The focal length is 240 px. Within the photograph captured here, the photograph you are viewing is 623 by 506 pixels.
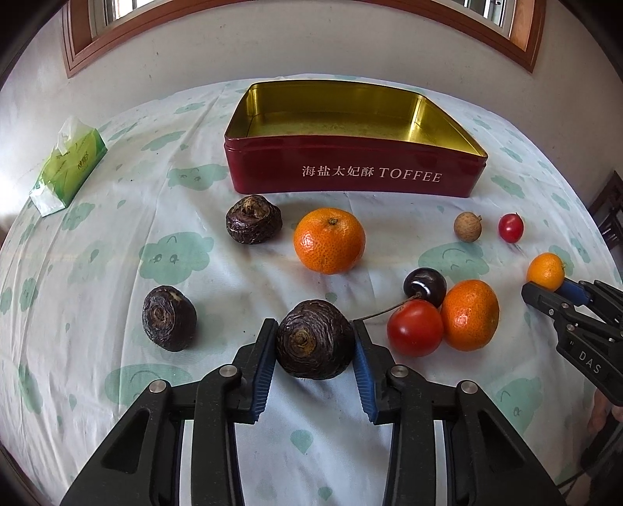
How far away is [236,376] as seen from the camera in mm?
71

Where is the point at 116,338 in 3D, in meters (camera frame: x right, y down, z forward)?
(-0.135, 0.051, 0.117)

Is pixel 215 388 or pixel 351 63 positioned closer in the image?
pixel 215 388

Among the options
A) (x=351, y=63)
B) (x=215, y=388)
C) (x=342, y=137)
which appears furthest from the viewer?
(x=351, y=63)

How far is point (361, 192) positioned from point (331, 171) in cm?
3.3

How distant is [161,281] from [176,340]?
5.4 cm

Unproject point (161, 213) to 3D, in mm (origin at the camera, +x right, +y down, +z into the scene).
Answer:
(-132, -44, 175)

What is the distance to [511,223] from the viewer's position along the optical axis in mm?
162

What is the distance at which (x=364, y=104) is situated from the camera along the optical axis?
27.2cm

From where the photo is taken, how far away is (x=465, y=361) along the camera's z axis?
12.0 cm

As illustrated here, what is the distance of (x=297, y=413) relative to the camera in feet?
0.345

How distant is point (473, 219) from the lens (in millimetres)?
156

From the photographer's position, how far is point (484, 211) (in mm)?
194

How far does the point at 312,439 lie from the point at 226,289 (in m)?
0.101

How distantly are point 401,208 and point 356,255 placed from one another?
7.9cm

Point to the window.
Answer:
(483, 9)

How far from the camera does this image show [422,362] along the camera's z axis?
0.120 m

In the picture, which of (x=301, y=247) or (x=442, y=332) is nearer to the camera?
(x=442, y=332)
